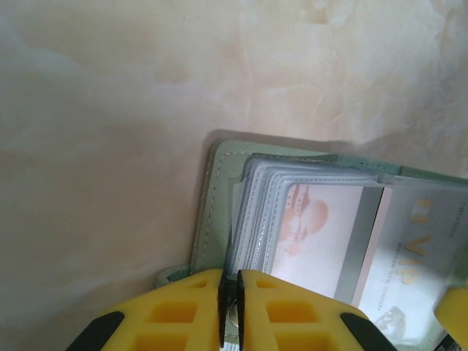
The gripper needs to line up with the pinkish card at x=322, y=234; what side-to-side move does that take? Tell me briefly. Something like 1.3 in right.
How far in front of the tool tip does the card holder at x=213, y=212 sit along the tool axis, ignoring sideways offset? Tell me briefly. 0.2 in in the pointing direction.
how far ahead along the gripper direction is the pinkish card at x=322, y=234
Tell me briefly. Around 0.7 in to go.
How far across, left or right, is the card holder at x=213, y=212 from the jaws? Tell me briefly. Roughly 0.2 in left for the card holder at x=213, y=212.
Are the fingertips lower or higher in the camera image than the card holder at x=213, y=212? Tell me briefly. In the camera image, the fingertips appear lower than the card holder at x=213, y=212.
